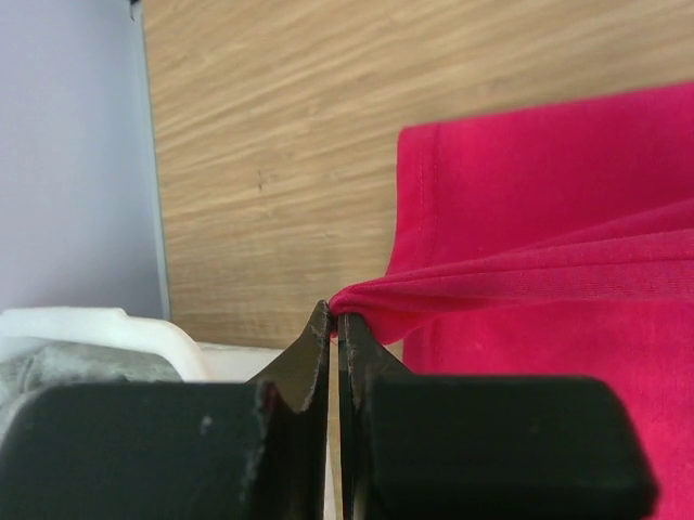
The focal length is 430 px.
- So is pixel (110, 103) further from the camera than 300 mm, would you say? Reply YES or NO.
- YES
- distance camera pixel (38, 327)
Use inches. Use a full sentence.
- Looking through the camera, pixel (38, 327) is about 8.8 in away.
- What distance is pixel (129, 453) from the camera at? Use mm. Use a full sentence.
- Pixel (129, 453) appears at a camera distance of 30 mm.
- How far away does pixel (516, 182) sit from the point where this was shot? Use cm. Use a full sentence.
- From where the picture was taken, pixel (516, 182) is about 18.2 cm away.
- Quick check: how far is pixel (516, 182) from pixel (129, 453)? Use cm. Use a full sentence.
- The direct distance between pixel (516, 182) and pixel (129, 453) works out to 18.2 cm.
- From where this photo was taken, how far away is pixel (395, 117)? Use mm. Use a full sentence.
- From the lens, pixel (395, 117) is about 215 mm away.
